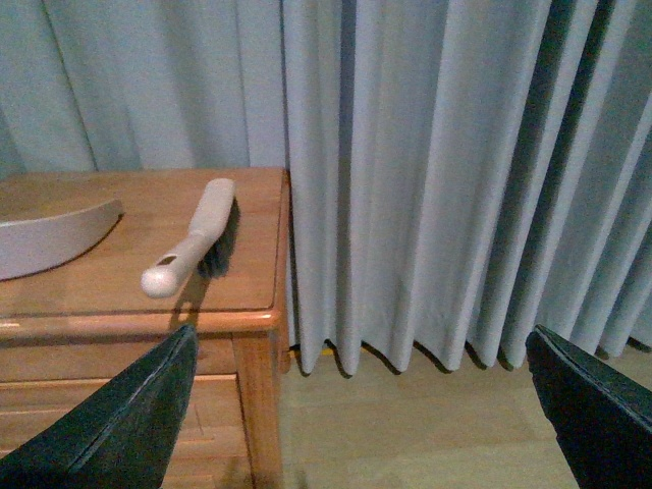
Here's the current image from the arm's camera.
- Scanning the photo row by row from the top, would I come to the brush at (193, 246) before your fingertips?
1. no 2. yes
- 2
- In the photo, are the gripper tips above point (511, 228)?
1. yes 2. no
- 2
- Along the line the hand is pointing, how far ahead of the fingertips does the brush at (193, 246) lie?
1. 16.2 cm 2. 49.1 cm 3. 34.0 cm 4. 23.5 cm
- 4
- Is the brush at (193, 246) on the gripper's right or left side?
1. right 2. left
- 2
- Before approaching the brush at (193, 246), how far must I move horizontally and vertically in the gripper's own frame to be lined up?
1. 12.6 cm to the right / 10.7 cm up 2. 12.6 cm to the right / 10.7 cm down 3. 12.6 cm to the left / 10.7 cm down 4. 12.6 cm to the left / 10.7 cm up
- 3
